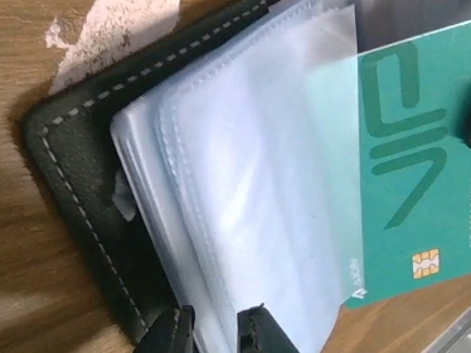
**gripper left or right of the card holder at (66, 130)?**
right

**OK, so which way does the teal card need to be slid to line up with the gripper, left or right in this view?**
left

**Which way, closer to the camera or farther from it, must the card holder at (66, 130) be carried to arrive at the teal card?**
farther

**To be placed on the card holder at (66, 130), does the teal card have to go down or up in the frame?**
up

